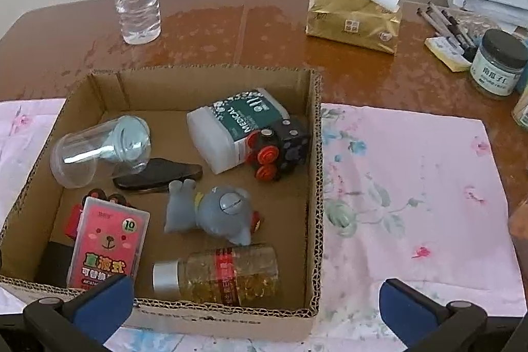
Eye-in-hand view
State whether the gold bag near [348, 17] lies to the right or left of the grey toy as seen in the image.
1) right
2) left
1) right
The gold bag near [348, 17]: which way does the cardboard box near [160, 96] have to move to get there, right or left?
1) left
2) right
2) right
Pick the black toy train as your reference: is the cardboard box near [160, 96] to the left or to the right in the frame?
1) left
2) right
1) left
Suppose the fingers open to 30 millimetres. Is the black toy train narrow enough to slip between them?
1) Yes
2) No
2) No
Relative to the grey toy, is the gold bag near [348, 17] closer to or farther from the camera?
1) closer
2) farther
2) farther
